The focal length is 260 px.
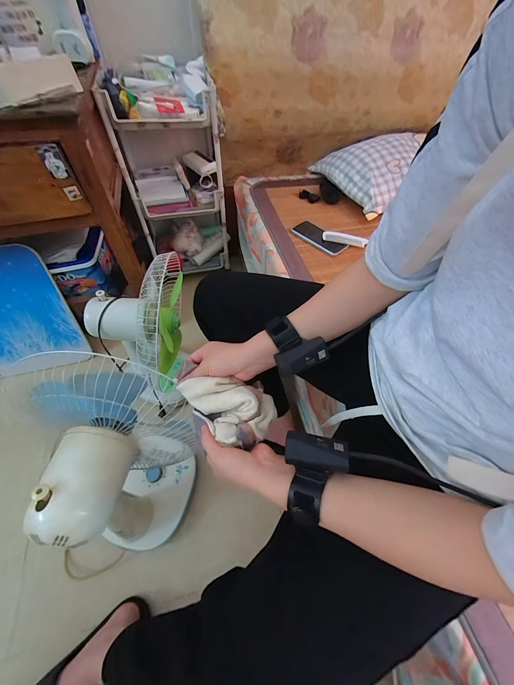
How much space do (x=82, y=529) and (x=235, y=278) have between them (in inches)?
18.23

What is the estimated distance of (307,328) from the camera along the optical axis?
1.203 feet

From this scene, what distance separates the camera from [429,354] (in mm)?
290

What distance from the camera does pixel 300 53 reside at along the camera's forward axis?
0.76m

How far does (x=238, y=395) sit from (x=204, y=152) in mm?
894

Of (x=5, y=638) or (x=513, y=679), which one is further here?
(x=5, y=638)

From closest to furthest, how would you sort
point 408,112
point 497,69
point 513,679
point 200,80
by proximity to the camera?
point 497,69
point 513,679
point 200,80
point 408,112

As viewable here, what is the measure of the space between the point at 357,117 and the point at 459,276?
1022 mm

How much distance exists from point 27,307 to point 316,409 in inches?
33.43

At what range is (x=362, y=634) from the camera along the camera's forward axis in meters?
0.28

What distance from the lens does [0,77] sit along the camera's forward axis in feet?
1.49

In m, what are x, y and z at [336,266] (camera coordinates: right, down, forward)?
(0.212, -0.202, 0.701)

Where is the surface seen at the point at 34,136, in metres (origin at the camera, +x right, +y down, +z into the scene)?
(-0.390, -0.361, 0.460)

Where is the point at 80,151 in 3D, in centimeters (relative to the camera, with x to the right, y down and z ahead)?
(-33.8, -36.6, 50.4)

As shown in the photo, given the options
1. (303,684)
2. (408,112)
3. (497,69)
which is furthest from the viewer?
(408,112)

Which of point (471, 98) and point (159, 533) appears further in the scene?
point (159, 533)

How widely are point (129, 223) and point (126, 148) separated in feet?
0.73

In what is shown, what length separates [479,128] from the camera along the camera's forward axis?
0.645 ft

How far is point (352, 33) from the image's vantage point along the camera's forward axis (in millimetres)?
771

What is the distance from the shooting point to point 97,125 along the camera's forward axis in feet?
2.05

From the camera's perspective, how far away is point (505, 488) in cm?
25.0

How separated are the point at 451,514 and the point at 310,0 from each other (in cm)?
122.0
